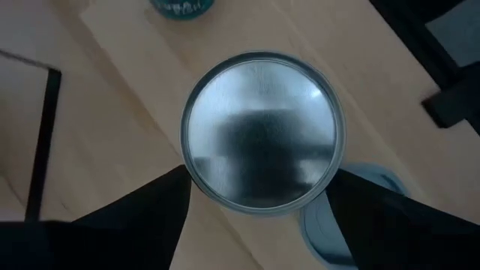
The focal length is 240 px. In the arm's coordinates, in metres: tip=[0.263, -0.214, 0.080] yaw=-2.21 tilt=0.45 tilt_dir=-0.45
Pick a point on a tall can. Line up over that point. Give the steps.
Tall can: pixel (262, 133)
Spot straight below the gripper: (264, 179)
Gap right in the image ≈ -0.001 m
Gap up in the image ≈ 0.019 m
Image right, in the arm's axes = (cos(yaw), sin(yaw)) = (cos(-2.21), sin(-2.21)) = (-0.597, -0.803)
Image up, in the arm's axes = (-sin(yaw), cos(yaw)) = (0.803, -0.597)
Move = gap right × image right + gap up × image up = -0.001 × (-0.597, -0.803) + 0.019 × (0.803, -0.597) = (0.016, -0.011) m
Goal = tip + move = (0.263, -0.214) + (0.016, -0.011) = (0.279, -0.225) m
Distance to move = √(0.016² + (-0.011)²) = 0.019 m
Lined up before moving (within 0.02 m)? 0.019 < 0.02, so yes
